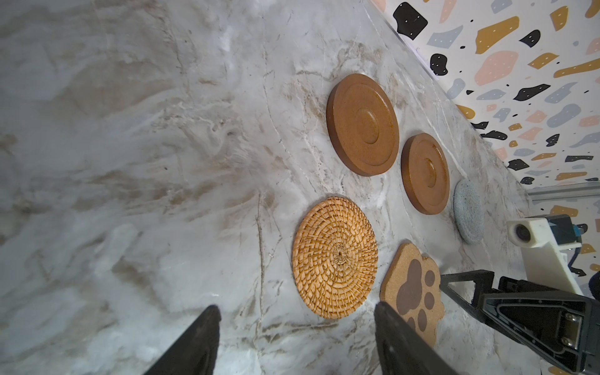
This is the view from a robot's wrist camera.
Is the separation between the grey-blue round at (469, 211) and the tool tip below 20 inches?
Yes
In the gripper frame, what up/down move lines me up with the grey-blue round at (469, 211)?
Down by 3.8 inches
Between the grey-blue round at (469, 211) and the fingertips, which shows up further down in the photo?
The fingertips
